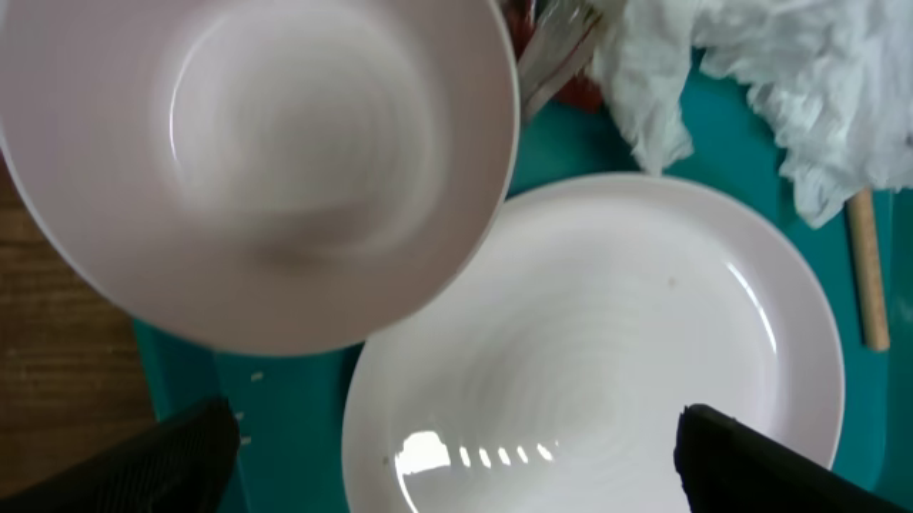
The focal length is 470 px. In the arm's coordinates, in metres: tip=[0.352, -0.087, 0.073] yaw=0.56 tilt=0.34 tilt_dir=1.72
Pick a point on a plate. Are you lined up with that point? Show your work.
Plate: pixel (632, 307)
Going straight down, the gripper lands at: (426, 324)
Gap right in the image ≈ 0.081 m
Gap up in the image ≈ 0.003 m
Image right, in the arm's axes = (cos(yaw), sin(yaw)) = (cos(0.56), sin(0.56)) = (0.847, 0.531)
Image up, in the arm's axes = (-sin(yaw), cos(yaw)) = (-0.531, 0.847)
Move = gap right * image right + gap up * image up = 0.081 * (0.847, 0.531) + 0.003 * (-0.531, 0.847) = (0.067, 0.046) m
New position = tip + move = (0.352, -0.087) + (0.067, 0.046) = (0.419, -0.041) m
Length of the move = sqrt(0.067^2 + 0.046^2) = 0.081 m
Lined up (within 0.02 m)? 0.081 >= 0.02, so no
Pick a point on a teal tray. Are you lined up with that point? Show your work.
Teal tray: pixel (287, 479)
Going straight down, the gripper lands at: (426, 324)
Gap right in the image ≈ -0.053 m
Gap up in the image ≈ -0.062 m
Image right, in the arm's axes = (cos(yaw), sin(yaw)) = (cos(0.56), sin(0.56)) = (0.847, 0.531)
Image up, in the arm's axes = (-sin(yaw), cos(yaw)) = (-0.531, 0.847)
Move = gap right * image right + gap up * image up = -0.053 * (0.847, 0.531) + (-0.062) * (-0.531, 0.847) = (-0.012, -0.081) m
New position = tip + move = (0.352, -0.087) + (-0.012, -0.081) = (0.340, -0.168) m
Length of the move = sqrt((-0.012)^2 + (-0.081)^2) = 0.082 m
Lined up (within 0.02 m)? 0.082 >= 0.02, so no
